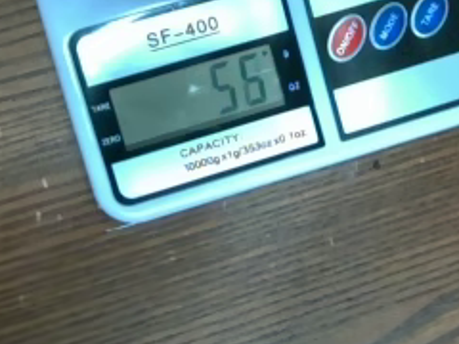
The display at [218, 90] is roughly 2.0 centimetres across.
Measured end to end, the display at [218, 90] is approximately 5.1 centimetres.
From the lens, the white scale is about 19.6 centimetres away.
